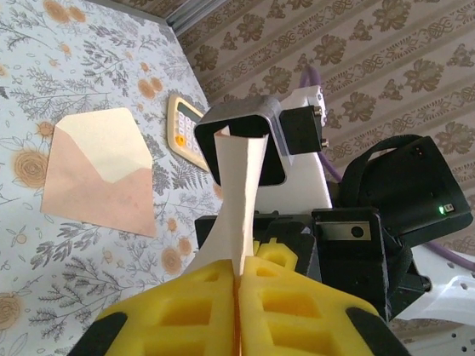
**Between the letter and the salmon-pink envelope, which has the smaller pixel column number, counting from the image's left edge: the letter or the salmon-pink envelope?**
the salmon-pink envelope

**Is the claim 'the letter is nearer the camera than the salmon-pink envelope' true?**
yes

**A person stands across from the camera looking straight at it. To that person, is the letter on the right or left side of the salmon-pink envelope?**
left

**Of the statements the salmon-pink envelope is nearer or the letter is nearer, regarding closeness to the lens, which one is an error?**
the salmon-pink envelope is nearer

